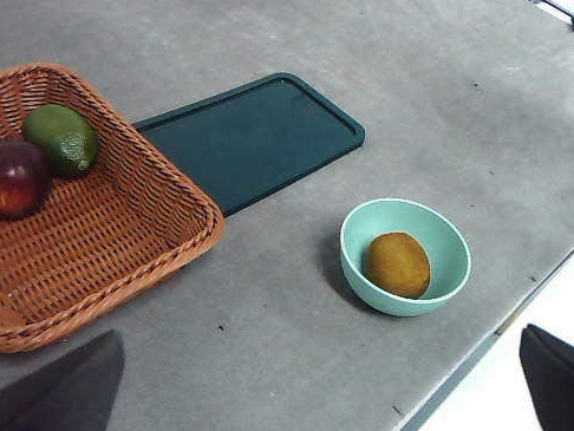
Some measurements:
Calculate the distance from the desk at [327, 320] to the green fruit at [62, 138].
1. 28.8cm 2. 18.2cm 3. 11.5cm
1
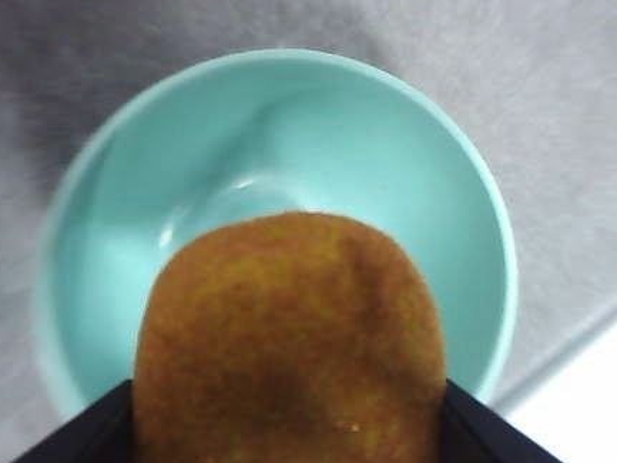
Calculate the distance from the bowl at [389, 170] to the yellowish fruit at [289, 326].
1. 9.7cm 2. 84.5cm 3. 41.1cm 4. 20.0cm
1
